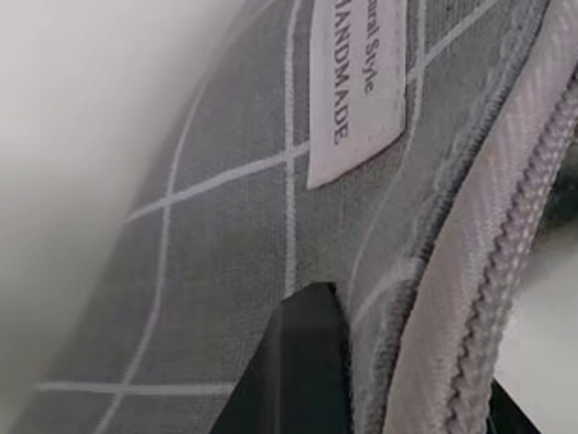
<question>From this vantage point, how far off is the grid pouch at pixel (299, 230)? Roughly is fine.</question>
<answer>Maybe 0.12 meters.</answer>
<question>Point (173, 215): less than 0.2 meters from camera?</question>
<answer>Yes</answer>
